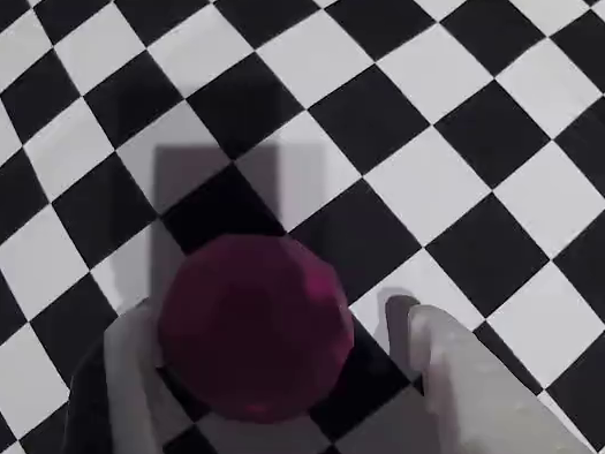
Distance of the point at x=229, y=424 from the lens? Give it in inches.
5
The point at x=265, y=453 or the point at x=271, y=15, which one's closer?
point at x=265, y=453
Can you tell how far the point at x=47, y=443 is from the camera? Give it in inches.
5
